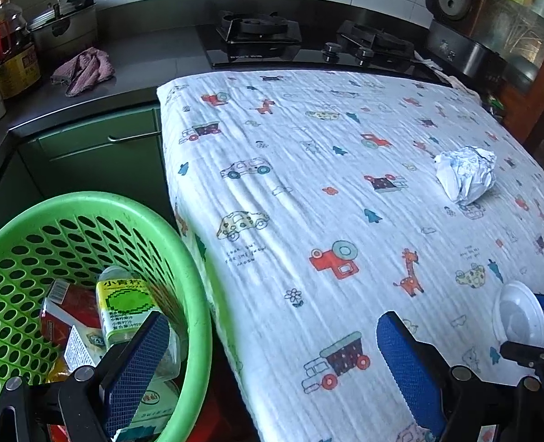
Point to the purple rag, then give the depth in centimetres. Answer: (85, 69), 43.2 cm
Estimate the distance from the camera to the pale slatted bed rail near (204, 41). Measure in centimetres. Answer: The camera can't see the pale slatted bed rail from here.
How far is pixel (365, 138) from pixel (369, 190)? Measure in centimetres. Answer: Around 10.4 cm
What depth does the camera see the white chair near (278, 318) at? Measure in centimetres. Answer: No white chair in view, so I can't say.
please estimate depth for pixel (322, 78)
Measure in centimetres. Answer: Around 47.5 cm
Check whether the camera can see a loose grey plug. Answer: No
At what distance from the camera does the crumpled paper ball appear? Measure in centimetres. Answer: Around 27.3 cm
